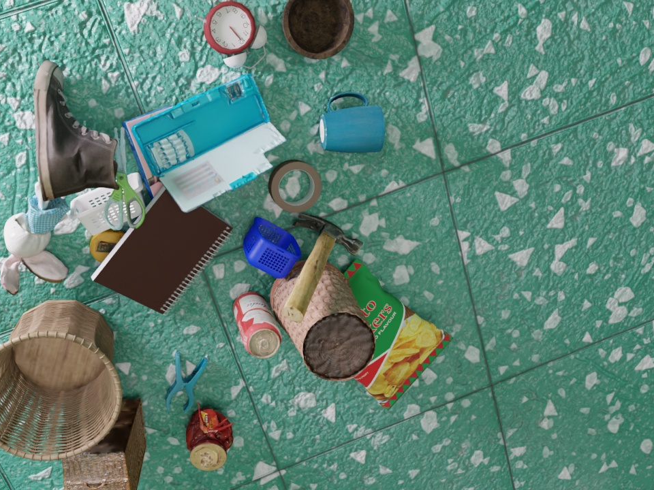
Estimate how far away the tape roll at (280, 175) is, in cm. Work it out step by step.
Edges: (268, 186), (321, 186)
Physical size across the view ≈ 9.7 cm
Size in pixels = 321 - 268 = 53 px
Focal length ≈ 630 px
Distance = focal length * physical size / size in pixels = 630 * 9.7 / 53 = 115.3 cm
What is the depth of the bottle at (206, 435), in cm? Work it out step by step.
Edges: (208, 407), (208, 471)
Physical size across the view ≈ 12.3 cm
Size in pixels = 471 - 407 = 64 px
Distance = focal length * physical size / size in pixels = 630 * 12.3 / 64 = 121.1 cm
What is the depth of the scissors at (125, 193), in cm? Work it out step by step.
Edges: (122, 128), (121, 230)
Physical size across the view ≈ 16.7 cm
Size in pixels = sqrt((122 - 121)^2 + (230 - 128)^2) = 102 px
Distance = focal length * physical size / size in pixels = 630 * 16.7 / 102 = 103.1 cm
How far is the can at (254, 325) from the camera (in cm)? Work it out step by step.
Edges: (243, 292), (269, 357)
Physical size across the view ≈ 12.6 cm
Size in pixels = sqrt((269 - 243)^2 + (357 - 292)^2) = 70 px
Distance = focal length * physical size / size in pixels = 630 * 12.6 / 70 = 113.4 cm
